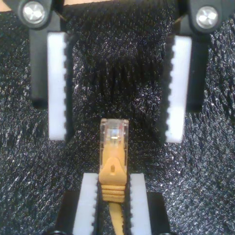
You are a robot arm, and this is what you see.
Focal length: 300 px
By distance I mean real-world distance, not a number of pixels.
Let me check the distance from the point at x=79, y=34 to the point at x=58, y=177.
Around 194 millimeters
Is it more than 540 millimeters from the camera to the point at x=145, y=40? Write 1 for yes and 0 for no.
0
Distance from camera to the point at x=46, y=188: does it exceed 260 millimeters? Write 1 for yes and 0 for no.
1
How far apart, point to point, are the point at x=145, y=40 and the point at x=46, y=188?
Around 238 millimeters
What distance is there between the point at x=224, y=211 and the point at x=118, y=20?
Around 282 millimeters
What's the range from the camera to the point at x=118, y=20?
Around 401 millimeters
